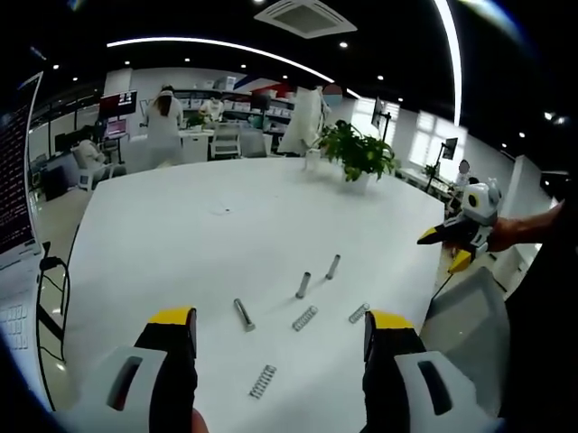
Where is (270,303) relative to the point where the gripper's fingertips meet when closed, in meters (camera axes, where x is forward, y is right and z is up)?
(0.188, -0.027, -0.074)

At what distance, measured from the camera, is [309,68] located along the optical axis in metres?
3.683

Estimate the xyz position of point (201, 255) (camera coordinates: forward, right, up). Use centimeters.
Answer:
(37.1, -17.2, -6.4)

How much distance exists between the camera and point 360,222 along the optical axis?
0.630 metres

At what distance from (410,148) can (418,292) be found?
546.8 cm

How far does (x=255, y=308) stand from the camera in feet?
0.945

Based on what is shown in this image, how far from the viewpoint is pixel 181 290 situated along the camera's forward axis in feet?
0.937

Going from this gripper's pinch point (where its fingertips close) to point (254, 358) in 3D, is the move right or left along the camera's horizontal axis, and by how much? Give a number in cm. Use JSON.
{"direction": "left", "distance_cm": 4.4}

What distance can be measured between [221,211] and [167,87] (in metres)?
2.233

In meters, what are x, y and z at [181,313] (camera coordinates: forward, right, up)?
(0.086, -0.056, -0.049)

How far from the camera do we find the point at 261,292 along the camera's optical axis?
1.049 feet

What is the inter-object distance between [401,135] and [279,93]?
13.320ft

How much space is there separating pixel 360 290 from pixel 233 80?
596.0cm

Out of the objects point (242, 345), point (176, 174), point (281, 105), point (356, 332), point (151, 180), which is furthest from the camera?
point (281, 105)

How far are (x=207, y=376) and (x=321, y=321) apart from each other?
197mm

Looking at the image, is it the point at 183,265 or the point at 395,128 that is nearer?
the point at 183,265

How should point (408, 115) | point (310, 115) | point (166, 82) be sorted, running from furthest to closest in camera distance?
point (408, 115), point (166, 82), point (310, 115)

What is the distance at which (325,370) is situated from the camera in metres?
0.207

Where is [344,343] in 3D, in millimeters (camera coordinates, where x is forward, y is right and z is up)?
(249, 95, -186)

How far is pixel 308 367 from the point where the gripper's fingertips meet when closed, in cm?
17.1

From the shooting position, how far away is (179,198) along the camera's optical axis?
574 millimetres

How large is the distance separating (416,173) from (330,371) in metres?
4.244

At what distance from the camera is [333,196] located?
809 millimetres

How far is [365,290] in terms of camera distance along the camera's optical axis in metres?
0.355

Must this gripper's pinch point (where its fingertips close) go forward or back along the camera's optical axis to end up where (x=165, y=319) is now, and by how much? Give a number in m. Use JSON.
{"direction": "back", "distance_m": 0.039}

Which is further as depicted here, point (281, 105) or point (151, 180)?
point (281, 105)
